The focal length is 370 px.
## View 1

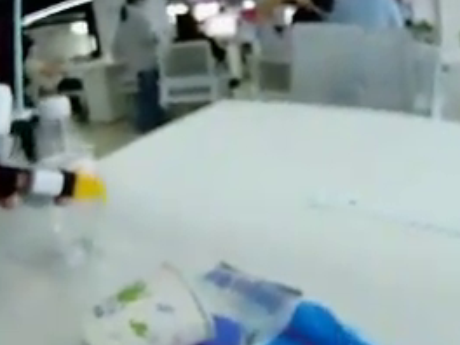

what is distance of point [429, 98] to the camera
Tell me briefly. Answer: Around 192 cm.
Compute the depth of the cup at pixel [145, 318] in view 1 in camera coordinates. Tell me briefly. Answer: I'd say 23 cm.
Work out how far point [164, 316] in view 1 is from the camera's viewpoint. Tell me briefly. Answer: 23 cm, roughly.
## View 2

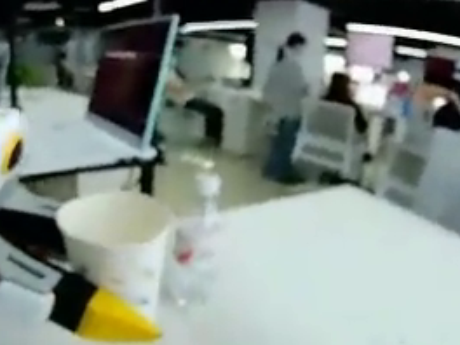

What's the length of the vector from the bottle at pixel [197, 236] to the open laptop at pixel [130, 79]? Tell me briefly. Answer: Roughly 39 cm.
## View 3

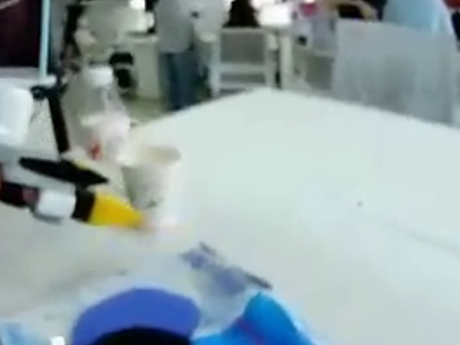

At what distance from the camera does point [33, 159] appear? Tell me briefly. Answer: Depth: 33 cm.
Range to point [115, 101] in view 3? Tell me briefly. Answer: I'd estimate 44 cm.
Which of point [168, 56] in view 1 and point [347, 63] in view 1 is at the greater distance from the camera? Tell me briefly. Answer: Point [168, 56] in view 1, I'd say.
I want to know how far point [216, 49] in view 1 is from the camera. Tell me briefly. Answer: Approximately 306 cm.
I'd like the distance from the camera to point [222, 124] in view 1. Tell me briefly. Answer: About 92 cm.
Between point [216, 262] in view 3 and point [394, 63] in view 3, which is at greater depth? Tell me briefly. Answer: Point [394, 63] in view 3, I'd say.
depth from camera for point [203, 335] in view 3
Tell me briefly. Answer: I'd estimate 24 cm.
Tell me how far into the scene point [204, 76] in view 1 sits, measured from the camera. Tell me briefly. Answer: Around 295 cm.
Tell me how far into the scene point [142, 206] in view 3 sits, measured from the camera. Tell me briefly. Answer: Depth: 40 cm.
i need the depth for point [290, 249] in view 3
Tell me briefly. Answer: Looks like 39 cm.
